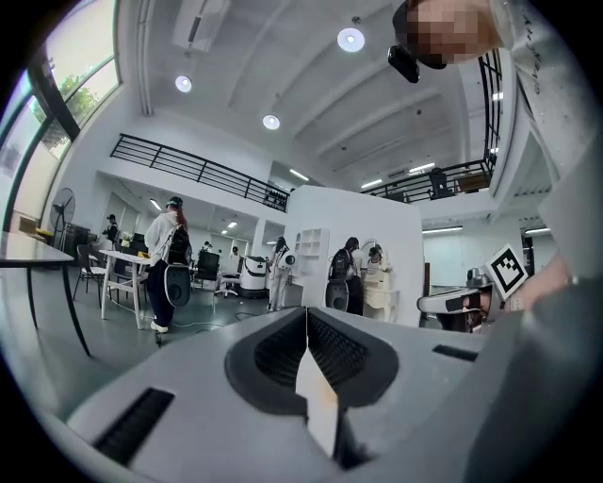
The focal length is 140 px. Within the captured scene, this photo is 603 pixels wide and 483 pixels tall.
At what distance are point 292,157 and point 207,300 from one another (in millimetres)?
5617

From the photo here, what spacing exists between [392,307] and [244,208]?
4.211 meters

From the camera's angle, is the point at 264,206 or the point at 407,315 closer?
the point at 407,315

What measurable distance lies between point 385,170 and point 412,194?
350.3 centimetres

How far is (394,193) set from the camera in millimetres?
3703

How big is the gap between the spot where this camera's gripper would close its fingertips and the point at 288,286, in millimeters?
2983

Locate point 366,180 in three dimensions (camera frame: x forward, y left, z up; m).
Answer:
(7.173, -3.440, 3.216)

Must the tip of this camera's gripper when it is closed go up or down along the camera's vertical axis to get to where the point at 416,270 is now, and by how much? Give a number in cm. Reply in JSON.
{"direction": "down", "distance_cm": 39.2}

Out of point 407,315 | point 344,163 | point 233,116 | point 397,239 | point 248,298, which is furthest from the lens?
point 344,163

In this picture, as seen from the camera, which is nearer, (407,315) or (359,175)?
(407,315)

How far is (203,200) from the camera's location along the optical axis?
128.80 inches

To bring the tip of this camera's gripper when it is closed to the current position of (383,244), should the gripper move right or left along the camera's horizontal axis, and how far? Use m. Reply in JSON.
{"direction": "right", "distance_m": 1.287}

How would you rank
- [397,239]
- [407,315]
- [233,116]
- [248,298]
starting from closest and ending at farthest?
[407,315] → [397,239] → [248,298] → [233,116]

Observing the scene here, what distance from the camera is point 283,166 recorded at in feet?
19.295

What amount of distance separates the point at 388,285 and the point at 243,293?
9.569ft

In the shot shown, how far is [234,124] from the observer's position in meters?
3.838

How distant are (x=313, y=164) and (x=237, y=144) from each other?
10.759ft

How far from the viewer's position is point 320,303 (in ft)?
9.180

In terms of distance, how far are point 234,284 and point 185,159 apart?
368.1 centimetres

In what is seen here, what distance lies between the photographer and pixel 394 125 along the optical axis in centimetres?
401.5

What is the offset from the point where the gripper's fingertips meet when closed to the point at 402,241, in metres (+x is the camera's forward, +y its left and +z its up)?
(1.815, -1.491, 0.006)

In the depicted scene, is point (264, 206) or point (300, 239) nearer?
point (300, 239)

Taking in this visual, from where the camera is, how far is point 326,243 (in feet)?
10.052

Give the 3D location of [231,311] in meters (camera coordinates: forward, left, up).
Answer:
(2.104, 1.241, -1.237)

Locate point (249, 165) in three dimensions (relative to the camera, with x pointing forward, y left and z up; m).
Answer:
(4.292, 1.856, 2.462)

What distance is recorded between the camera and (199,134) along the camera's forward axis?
3.197m

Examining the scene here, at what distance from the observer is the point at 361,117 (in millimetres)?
4056
